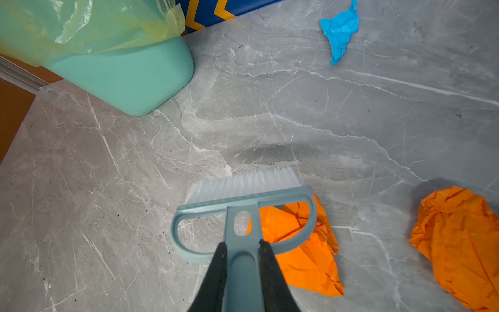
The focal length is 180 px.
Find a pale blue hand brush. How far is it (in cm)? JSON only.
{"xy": [247, 192], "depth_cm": 13.0}
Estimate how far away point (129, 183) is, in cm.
32.6
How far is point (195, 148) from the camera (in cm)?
30.6
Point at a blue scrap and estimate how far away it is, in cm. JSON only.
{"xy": [340, 26], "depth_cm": 29.0}
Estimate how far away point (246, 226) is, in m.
0.23
